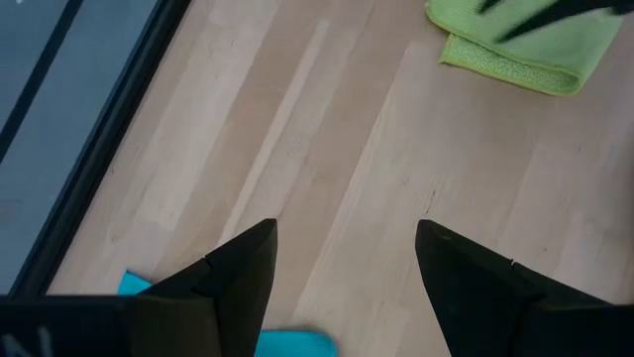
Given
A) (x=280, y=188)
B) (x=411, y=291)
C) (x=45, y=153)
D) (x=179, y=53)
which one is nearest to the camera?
(x=411, y=291)

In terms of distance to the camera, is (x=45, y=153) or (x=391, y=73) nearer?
(x=391, y=73)

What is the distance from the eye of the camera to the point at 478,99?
11.67 inches

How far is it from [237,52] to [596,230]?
1.223 ft

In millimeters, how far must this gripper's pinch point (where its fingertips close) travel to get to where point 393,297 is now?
198

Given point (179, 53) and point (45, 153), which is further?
point (45, 153)

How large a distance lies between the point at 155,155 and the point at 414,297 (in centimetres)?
28.9

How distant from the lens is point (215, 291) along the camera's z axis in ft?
0.201

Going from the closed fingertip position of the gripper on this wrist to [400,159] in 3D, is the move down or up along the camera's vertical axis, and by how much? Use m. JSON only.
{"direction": "up", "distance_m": 0.040}

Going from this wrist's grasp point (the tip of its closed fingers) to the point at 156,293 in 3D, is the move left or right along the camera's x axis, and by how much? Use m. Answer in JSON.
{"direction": "left", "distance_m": 0.041}

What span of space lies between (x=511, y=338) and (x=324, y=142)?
260 mm

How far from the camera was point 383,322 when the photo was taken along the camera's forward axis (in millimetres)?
279

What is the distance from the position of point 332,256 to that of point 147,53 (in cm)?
28.3

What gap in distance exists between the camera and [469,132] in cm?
29.3

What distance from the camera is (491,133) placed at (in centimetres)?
29.0

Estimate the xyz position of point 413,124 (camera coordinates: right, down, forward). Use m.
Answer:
(0.088, -0.054, 0.301)

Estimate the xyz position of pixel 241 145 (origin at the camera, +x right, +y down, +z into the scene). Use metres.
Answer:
(-0.079, -0.037, 0.321)

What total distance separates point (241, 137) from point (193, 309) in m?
0.284

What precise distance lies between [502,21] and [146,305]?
1.201 ft

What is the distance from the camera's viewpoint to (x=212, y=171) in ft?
1.053

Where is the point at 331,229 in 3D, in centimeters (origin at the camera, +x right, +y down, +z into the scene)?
(1.1, 4.4, 29.7)

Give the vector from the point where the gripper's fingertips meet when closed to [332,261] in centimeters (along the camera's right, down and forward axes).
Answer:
(0.1, 5.3, 18.3)

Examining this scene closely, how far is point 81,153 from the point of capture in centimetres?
32.3

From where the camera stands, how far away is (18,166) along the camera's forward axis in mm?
1314

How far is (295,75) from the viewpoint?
1.064 feet

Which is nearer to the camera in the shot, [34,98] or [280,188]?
[280,188]

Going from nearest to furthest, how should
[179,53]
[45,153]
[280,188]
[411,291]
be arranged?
[411,291], [280,188], [179,53], [45,153]
